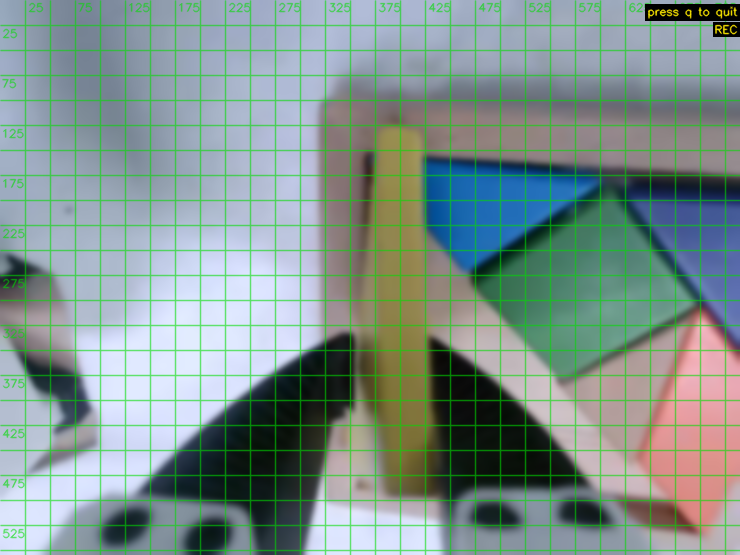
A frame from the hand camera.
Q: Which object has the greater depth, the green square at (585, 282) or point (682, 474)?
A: point (682, 474)
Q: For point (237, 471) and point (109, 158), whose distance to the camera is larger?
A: point (109, 158)
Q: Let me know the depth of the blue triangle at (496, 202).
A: 116 millimetres
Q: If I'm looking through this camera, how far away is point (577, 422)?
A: 148 millimetres
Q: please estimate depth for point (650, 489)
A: 155 millimetres
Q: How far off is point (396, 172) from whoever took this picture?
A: 104 millimetres
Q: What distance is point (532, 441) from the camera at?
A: 91 millimetres
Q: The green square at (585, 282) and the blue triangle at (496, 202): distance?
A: 28 millimetres
